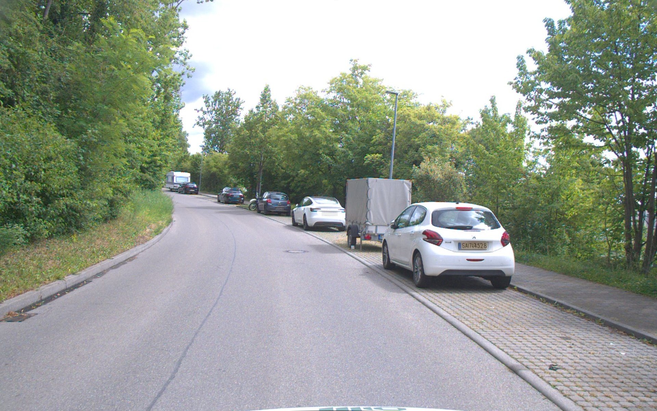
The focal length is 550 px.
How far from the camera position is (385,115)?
3127 cm

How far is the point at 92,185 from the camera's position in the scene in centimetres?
1338

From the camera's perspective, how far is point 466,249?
9367 millimetres

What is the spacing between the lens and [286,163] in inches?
1800

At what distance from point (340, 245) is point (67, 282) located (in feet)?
30.6

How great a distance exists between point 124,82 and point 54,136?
3.39 meters

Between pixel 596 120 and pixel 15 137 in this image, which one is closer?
pixel 15 137

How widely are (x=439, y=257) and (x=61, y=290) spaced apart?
624 cm

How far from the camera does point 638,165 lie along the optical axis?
11898 millimetres

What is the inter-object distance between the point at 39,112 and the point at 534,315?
34.1 ft

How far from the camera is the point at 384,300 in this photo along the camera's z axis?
341 inches

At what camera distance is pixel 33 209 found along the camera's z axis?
9856 mm

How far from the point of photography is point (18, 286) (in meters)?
8.14

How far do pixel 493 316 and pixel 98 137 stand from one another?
9.25m

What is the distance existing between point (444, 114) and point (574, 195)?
13.2m

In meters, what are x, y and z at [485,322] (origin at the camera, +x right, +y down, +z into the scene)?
(1.91, 1.45, 6.97)

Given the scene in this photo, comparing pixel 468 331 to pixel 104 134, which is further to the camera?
pixel 104 134

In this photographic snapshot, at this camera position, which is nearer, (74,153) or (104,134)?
(74,153)

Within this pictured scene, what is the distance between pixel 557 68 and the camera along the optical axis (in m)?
11.1

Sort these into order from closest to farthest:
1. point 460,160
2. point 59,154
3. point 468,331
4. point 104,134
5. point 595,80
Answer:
point 468,331 → point 59,154 → point 595,80 → point 104,134 → point 460,160

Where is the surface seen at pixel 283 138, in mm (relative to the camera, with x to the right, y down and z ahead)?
(-3422, -4132, 37388)

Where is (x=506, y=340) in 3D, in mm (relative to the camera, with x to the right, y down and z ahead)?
(1855, 1420, 5937)

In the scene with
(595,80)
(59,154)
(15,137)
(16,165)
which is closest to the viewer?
(15,137)
